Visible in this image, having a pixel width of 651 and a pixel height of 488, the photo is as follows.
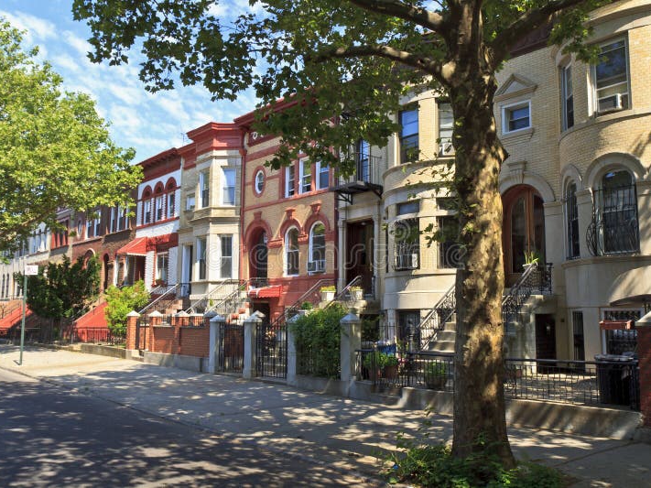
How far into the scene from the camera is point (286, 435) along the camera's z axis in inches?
364

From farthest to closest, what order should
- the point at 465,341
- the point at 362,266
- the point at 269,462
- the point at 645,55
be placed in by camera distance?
the point at 362,266, the point at 645,55, the point at 269,462, the point at 465,341

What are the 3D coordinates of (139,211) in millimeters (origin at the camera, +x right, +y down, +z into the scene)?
(-10971, -1946, 34073)

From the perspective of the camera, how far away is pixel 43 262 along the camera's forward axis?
43964 mm

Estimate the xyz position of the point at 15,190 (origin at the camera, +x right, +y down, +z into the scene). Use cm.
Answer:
(-1280, -219, 2395)

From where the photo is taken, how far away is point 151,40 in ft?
29.6

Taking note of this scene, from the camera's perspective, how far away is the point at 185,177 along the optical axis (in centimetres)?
3033

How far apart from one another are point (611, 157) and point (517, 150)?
11.5ft

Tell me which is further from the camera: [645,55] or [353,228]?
[353,228]

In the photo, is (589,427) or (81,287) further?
(81,287)

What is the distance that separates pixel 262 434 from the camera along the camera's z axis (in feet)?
30.7

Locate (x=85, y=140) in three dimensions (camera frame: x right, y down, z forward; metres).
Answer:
(-10.47, -4.52, 25.26)

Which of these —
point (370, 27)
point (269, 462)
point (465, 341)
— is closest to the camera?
point (465, 341)

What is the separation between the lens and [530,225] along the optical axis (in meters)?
16.4

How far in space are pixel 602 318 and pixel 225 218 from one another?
1802cm

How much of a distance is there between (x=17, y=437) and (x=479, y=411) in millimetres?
6885

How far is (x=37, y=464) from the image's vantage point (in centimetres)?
729

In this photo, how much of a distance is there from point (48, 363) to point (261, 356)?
9.38 m

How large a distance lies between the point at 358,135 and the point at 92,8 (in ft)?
15.1

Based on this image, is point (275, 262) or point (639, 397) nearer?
point (639, 397)

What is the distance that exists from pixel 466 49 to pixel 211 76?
399 cm

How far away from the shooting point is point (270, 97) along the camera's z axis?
9138 millimetres

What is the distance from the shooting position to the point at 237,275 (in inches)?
1045
